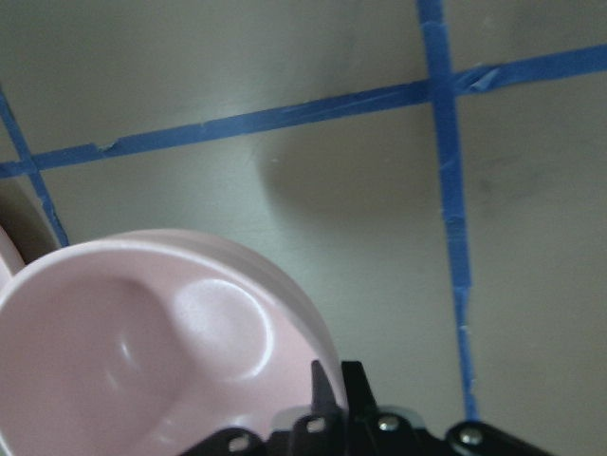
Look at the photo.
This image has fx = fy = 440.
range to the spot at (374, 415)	12 centimetres.
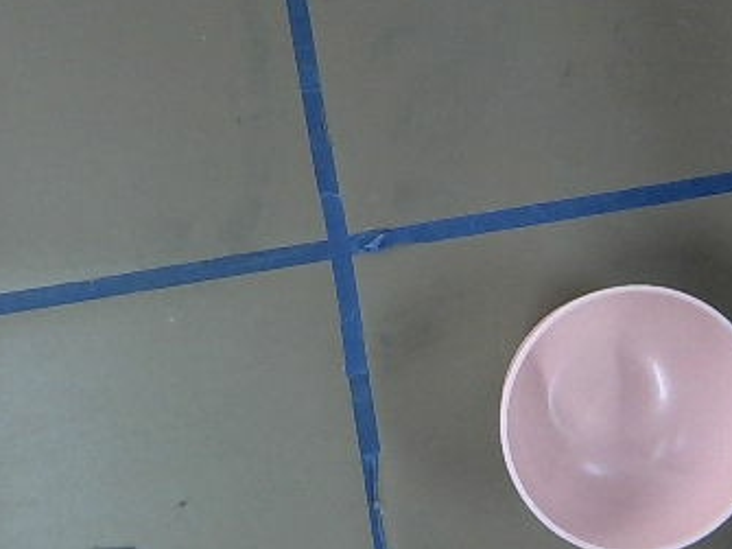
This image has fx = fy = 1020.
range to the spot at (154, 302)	48 centimetres.
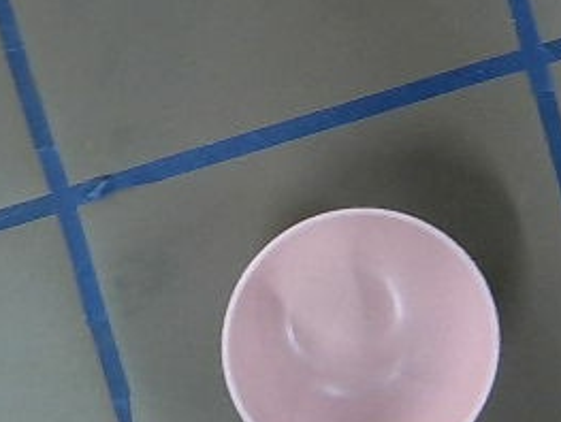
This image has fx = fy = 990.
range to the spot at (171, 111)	47 centimetres.
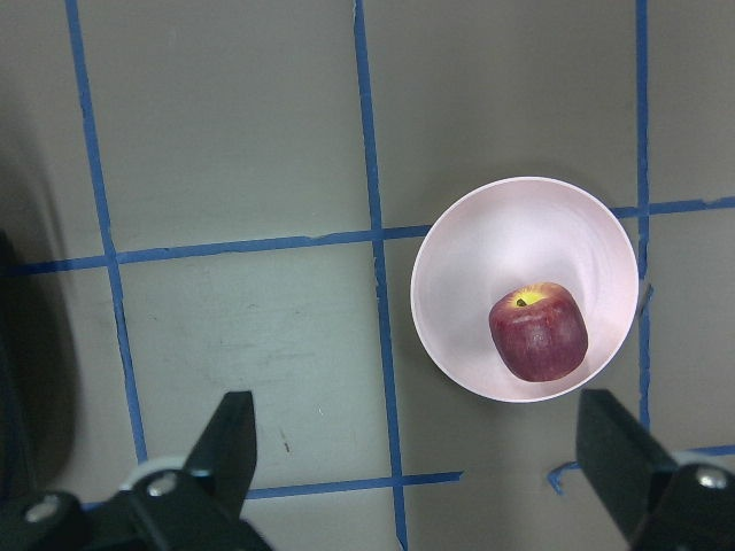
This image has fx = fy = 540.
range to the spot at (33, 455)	50 centimetres.
